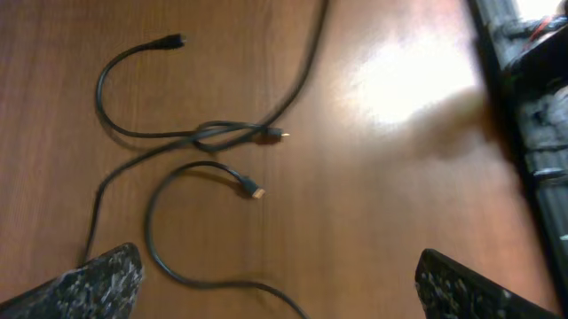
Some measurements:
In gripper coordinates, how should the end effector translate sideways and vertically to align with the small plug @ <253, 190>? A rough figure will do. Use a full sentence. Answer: To center the small plug @ <253, 190> on the tool axis, the gripper moves 4 centimetres to the left and 11 centimetres down.
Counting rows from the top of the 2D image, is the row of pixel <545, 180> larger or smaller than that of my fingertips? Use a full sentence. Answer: The row number is smaller for pixel <545, 180>.
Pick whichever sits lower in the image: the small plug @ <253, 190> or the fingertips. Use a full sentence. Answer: In the image, the fingertips appear lower than the small plug @ <253, 190>.
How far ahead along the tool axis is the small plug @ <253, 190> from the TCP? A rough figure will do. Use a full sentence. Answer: The forward offset of the small plug @ <253, 190> from the gripper's fingertips along the gripper's axis is 22 centimetres.
